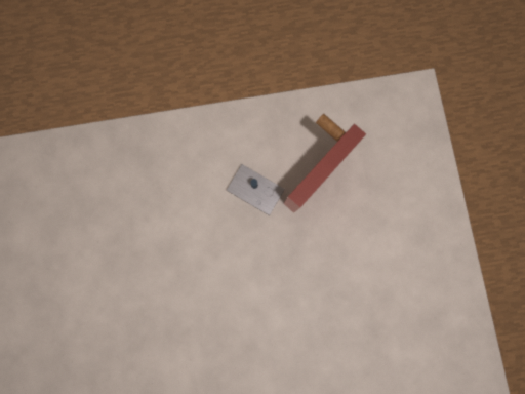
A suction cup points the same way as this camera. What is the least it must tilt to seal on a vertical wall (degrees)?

83

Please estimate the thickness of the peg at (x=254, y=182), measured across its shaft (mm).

13

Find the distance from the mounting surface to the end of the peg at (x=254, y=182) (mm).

35

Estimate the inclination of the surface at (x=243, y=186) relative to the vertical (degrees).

90

